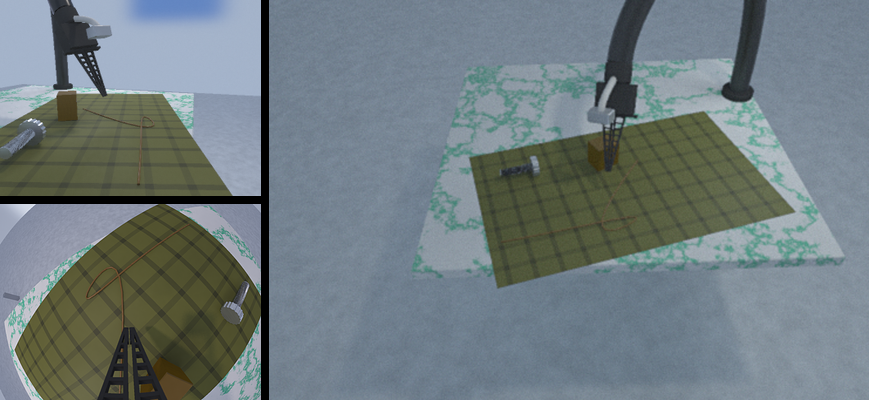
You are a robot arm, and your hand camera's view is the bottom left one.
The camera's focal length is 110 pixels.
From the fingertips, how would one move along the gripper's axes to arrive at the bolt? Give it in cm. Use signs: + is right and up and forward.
(17.2, 1.7, 0.6)

